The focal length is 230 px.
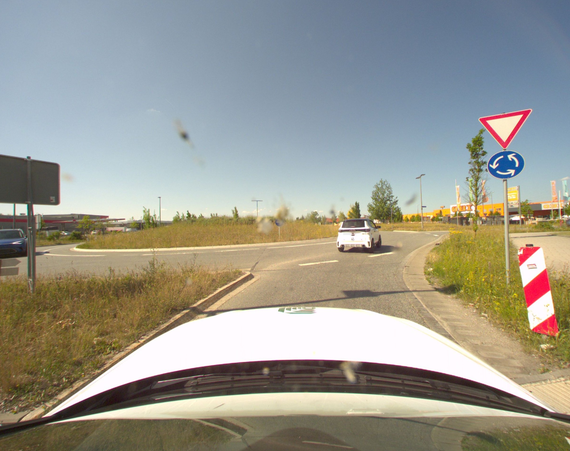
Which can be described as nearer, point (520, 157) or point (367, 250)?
point (520, 157)

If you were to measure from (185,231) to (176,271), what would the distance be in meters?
14.2

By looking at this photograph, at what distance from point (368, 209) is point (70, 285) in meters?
54.9

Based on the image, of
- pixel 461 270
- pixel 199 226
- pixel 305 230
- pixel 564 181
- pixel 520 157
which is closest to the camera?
pixel 520 157

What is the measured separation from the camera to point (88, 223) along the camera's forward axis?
47066 millimetres

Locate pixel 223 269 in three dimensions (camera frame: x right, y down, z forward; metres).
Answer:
(-1.59, 1.14, 6.10)

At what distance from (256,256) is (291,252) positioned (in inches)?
65.9

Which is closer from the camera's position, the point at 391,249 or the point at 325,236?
the point at 391,249

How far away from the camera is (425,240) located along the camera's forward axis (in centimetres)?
1397

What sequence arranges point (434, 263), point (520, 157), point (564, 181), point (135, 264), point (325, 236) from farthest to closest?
1. point (564, 181)
2. point (325, 236)
3. point (135, 264)
4. point (434, 263)
5. point (520, 157)

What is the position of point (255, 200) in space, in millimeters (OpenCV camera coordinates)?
(-6558, -5488, 52048)

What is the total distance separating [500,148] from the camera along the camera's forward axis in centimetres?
463

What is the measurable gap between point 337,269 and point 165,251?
1030 cm

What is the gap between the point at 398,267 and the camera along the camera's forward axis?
21.9 ft

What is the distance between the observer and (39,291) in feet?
13.4

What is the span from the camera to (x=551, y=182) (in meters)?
48.0

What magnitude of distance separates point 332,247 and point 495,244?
248 inches

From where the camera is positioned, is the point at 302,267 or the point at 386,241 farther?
the point at 386,241

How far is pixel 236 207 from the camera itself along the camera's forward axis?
24.0 meters

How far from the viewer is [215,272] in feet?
19.0

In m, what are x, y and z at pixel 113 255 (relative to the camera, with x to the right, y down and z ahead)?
(-8.70, 1.53, 12.13)

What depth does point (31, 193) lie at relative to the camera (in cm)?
488

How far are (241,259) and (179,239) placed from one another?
685 cm
